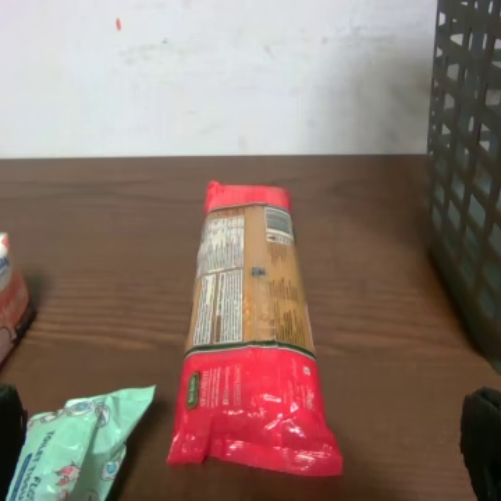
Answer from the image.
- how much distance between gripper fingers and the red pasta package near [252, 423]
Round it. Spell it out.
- sixteen centimetres
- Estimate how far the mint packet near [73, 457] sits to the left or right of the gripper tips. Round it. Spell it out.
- left by eight centimetres
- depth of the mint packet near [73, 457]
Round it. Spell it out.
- twenty-one centimetres
